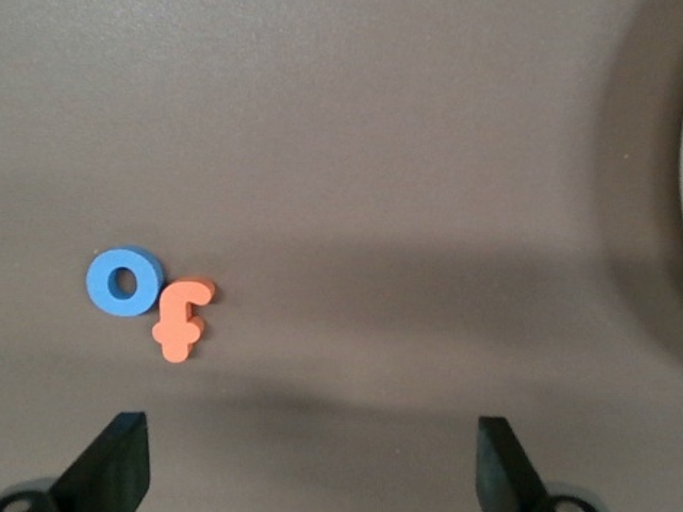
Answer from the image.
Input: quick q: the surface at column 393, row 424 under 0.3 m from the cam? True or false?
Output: true
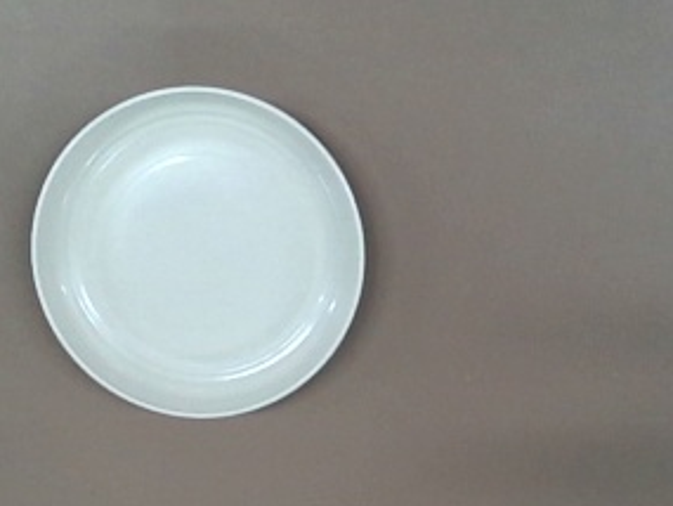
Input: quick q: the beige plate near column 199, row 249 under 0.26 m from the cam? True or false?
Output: false
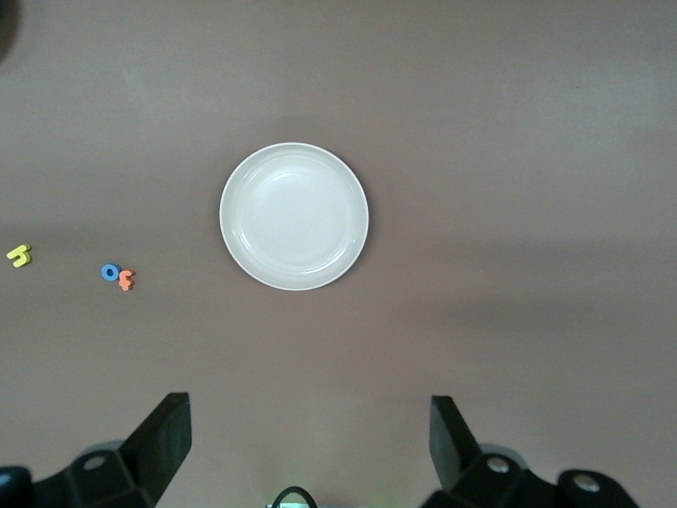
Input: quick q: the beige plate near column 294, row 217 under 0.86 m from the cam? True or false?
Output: true
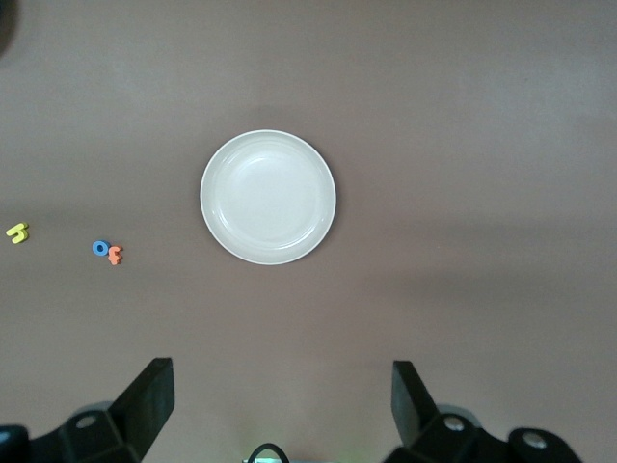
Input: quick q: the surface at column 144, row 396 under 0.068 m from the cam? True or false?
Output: false
